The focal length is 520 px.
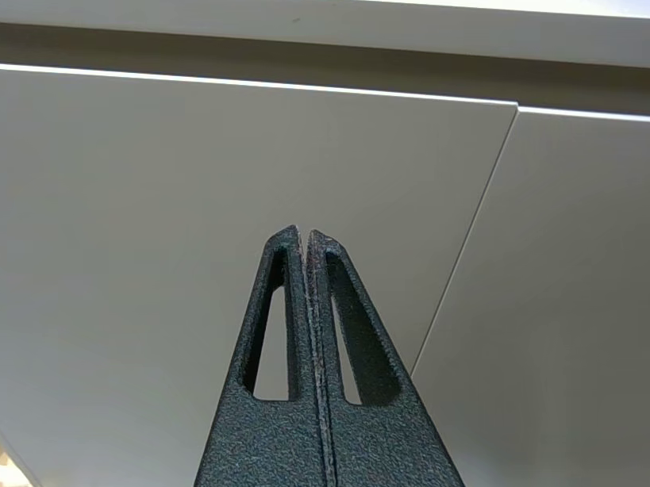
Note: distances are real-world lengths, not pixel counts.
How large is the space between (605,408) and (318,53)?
0.44 metres

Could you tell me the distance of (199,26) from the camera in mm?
282

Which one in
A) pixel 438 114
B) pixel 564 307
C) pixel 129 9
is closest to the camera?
pixel 129 9

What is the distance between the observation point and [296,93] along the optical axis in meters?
0.31

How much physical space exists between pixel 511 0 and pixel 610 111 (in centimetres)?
8.9

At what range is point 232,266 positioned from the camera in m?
0.39

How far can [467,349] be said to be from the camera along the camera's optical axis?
0.48 meters

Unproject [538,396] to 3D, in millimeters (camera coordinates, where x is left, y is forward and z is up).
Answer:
(-205, 522, -149)

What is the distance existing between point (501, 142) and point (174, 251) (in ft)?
0.76

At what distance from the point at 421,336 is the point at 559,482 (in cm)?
31.5

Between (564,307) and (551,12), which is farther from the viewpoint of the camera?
(564,307)

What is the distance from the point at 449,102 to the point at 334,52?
0.07 meters

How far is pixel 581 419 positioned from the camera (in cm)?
54.4

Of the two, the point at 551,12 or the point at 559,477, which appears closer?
the point at 551,12

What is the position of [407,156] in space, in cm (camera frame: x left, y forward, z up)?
(-5.1, 34.2, 5.5)

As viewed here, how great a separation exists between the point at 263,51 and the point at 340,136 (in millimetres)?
71

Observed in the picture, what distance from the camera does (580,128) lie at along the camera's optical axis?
32.2 centimetres

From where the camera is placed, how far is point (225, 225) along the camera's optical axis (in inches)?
14.58

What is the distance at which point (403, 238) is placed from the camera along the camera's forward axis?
38.9 cm

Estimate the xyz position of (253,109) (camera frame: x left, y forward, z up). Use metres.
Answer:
(0.044, 0.316, 0.082)

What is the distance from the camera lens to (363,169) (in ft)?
1.15

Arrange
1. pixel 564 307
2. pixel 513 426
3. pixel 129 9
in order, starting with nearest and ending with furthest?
pixel 129 9 < pixel 564 307 < pixel 513 426

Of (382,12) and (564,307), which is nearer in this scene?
(382,12)
